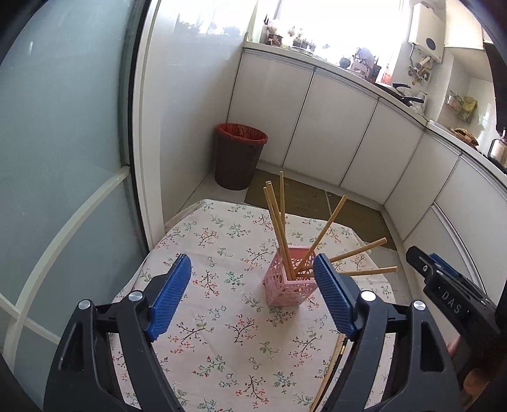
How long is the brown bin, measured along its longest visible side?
~37.0 cm.

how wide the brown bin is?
~21.1 cm.

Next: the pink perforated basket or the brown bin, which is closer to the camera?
The pink perforated basket.

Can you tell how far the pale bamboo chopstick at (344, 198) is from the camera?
~31.9 cm.

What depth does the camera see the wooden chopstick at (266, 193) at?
~25.7 cm.

